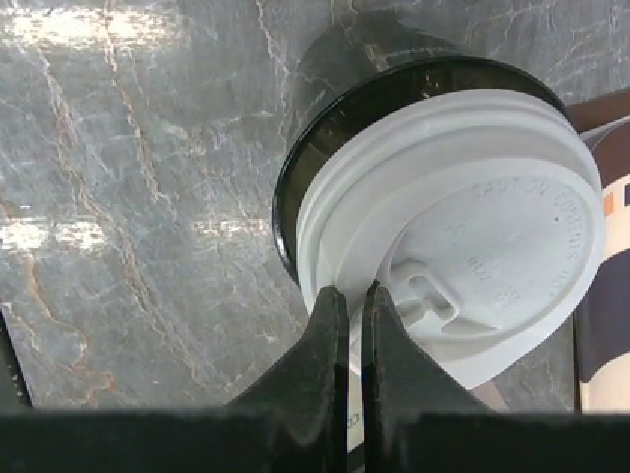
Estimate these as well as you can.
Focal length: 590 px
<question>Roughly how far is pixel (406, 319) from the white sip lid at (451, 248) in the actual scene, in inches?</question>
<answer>1.0</answer>
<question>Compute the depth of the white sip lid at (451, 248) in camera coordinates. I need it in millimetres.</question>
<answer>145</answer>
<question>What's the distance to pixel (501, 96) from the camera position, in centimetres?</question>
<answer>13.2</answer>
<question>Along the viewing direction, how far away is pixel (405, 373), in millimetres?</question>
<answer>90</answer>
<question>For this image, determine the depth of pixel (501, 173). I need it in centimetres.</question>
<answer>13.0</answer>
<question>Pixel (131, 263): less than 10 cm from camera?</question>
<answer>No.</answer>
